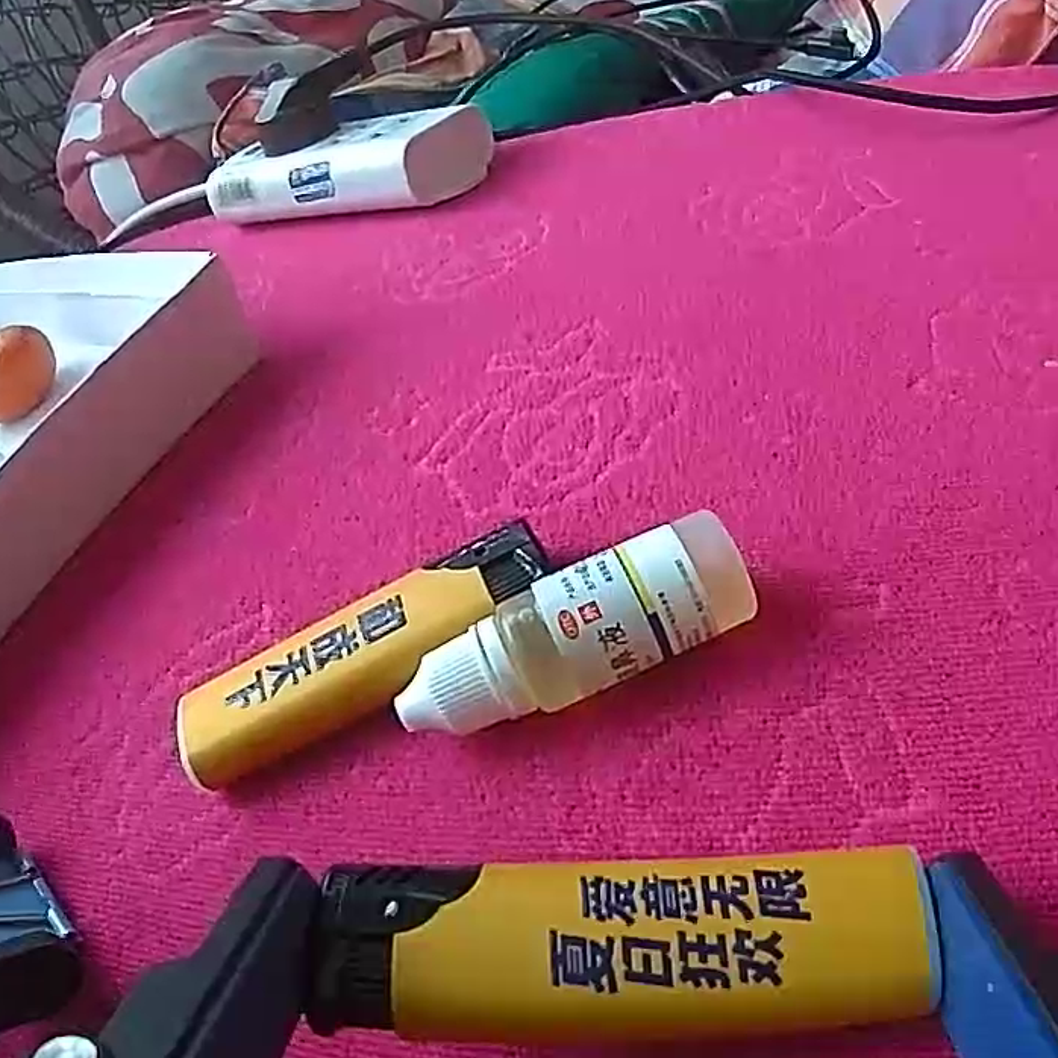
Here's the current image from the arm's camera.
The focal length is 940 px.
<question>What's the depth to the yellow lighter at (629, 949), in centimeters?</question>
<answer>roughly 10.8 centimeters</answer>
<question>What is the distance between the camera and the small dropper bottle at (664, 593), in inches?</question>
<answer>roughly 5.9 inches</answer>
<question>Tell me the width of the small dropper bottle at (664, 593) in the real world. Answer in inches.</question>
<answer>roughly 0.8 inches</answer>
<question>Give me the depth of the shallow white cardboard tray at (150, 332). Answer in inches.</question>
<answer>roughly 9.4 inches</answer>
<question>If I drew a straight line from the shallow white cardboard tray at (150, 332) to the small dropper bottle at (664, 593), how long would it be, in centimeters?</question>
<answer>roughly 18.5 centimeters</answer>
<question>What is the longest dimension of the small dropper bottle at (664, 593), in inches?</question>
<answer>roughly 2.5 inches</answer>
